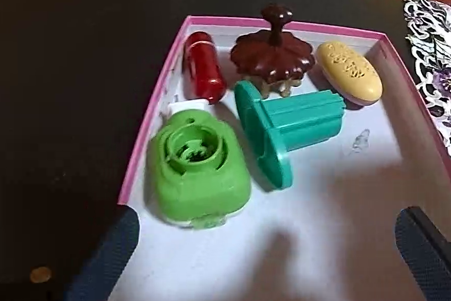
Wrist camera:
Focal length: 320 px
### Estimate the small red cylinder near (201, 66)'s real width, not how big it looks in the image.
about 2.4 centimeters

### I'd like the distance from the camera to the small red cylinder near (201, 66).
about 23.3 centimeters

